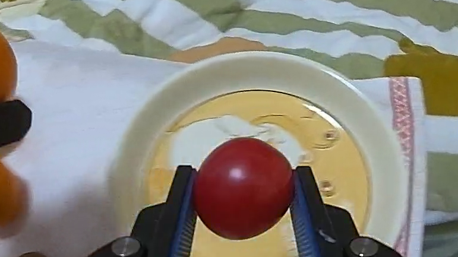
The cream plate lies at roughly 286mm from the camera.
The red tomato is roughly 29mm across.
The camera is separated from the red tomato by 103mm.
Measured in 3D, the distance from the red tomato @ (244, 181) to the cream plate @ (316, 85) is 195mm.
